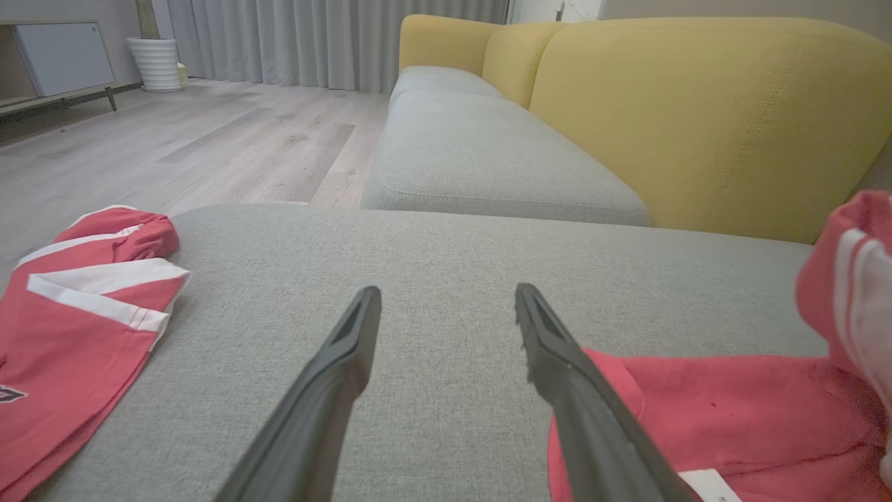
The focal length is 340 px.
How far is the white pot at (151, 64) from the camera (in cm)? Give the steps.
True size ~ 29.4 cm
Edges: (137, 67), (178, 60)
Size in pixels = sqrt((178 - 137)**2 + (67 - 60)**2) = 42 px
Distance from the camera = focal length * true size / size in pixels = 340 * 29.4 / 42 = 238.0 cm
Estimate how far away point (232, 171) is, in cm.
141.7
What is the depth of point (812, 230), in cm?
62.2
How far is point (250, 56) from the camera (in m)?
3.16
